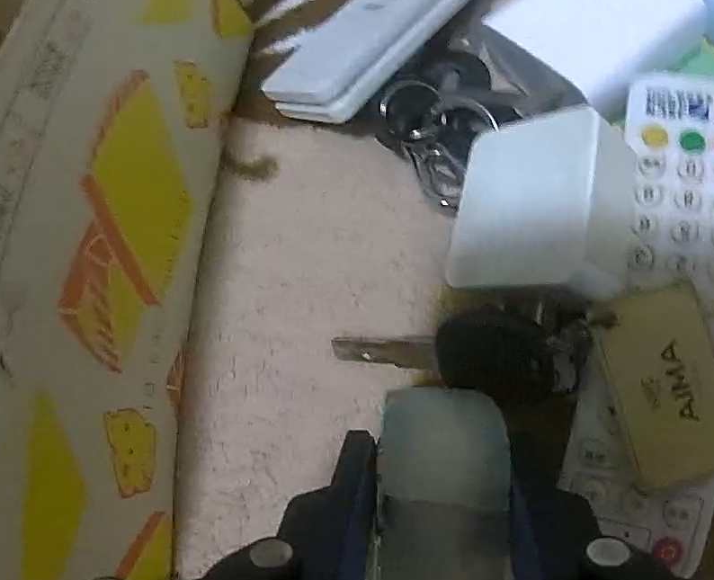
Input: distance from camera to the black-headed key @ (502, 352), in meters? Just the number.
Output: 0.141
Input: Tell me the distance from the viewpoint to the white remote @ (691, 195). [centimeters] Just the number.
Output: 13.6
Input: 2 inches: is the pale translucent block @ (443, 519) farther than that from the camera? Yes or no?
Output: Yes
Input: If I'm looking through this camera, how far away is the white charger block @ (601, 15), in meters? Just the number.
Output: 0.157
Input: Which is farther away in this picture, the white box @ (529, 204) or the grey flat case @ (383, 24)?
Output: grey flat case
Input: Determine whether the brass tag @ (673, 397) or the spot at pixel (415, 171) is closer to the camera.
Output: brass tag @ (673, 397)
